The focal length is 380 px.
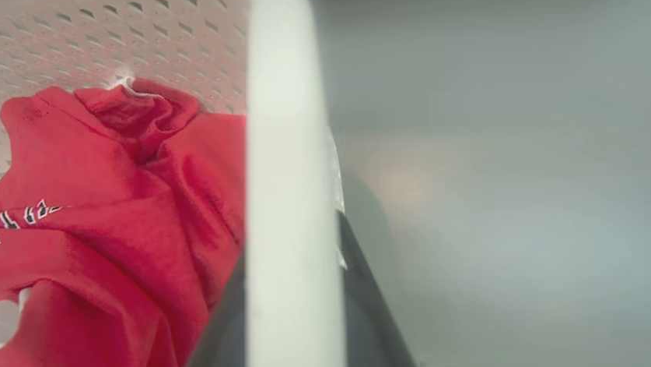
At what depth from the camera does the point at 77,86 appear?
0.192 meters

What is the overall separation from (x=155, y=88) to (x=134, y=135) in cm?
2.7

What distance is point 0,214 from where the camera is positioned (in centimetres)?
16.6

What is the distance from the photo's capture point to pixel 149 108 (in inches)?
7.50

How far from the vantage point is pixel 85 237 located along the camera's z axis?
15.5 cm

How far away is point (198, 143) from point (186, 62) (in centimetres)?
3.8

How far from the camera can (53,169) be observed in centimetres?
16.5

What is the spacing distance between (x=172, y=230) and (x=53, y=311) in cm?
5.3

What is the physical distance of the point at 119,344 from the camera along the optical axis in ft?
0.440

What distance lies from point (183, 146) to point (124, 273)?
6.3 centimetres

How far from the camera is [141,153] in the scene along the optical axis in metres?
0.185

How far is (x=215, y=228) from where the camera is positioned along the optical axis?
0.172m

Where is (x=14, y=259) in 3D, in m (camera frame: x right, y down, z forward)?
(-0.133, 0.032, 0.150)

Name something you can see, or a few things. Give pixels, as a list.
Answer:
- handle (280, 150)

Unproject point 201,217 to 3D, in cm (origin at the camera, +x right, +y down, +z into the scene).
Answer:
(-5.9, 1.6, 17.4)
